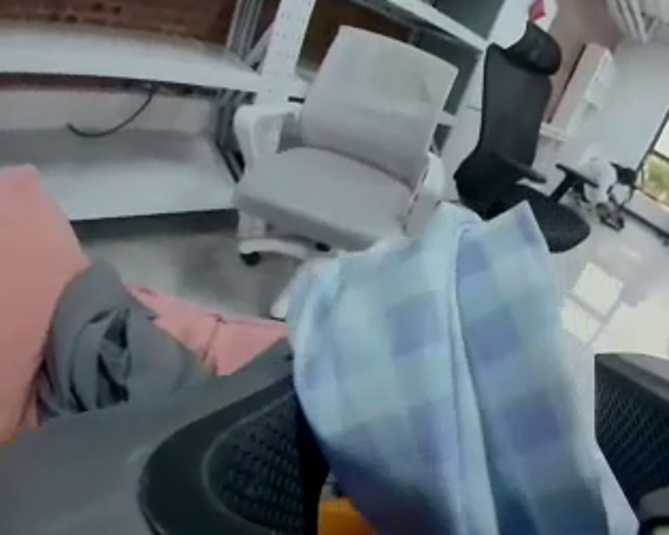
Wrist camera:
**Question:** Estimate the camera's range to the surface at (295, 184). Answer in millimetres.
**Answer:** Approximately 957 mm.

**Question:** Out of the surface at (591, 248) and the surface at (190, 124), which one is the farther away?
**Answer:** The surface at (591, 248) is farther.

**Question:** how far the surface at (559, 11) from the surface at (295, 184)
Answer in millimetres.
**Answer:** It's about 3356 mm.

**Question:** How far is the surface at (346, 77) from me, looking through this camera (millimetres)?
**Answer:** 1047 mm.

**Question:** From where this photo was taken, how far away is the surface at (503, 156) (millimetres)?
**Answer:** Depth: 960 mm.

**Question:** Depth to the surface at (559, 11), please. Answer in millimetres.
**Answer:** 2024 mm or so.

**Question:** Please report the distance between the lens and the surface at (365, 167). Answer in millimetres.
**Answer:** I'd say 1168 mm.

